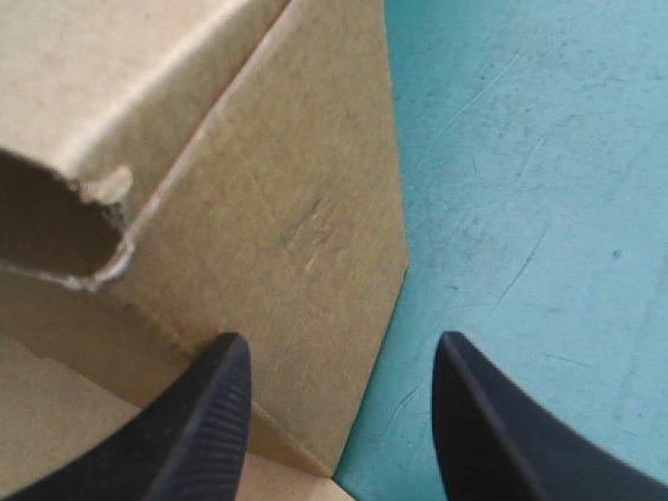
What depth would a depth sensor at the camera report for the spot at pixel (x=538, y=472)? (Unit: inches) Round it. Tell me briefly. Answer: Looks like 3 inches.
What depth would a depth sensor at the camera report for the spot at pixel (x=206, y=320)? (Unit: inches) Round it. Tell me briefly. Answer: Looks like 5 inches.
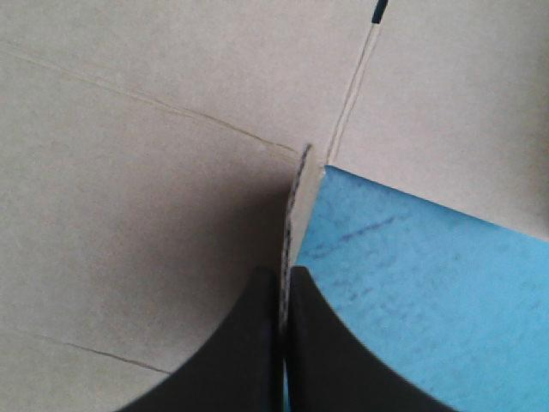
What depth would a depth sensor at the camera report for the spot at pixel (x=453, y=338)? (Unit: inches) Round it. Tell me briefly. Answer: Looks like 8 inches.
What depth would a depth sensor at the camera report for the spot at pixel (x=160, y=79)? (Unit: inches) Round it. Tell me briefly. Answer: Looks like 7 inches.
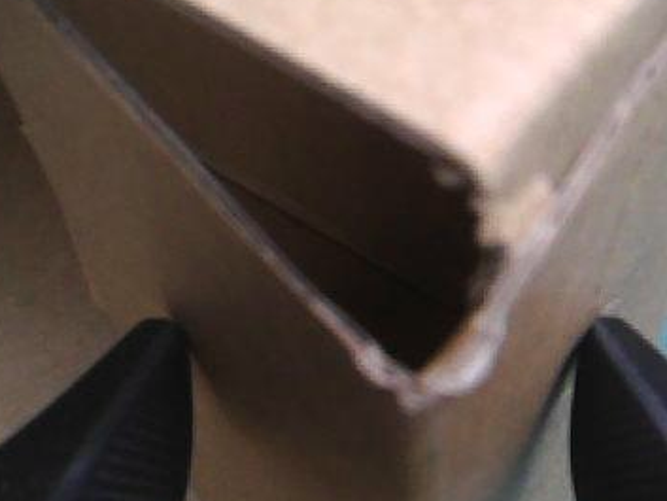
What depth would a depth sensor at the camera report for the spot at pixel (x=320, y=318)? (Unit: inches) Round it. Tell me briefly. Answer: Looks like 3 inches.
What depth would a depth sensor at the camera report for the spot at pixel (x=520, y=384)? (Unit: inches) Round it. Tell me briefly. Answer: Looks like 4 inches.
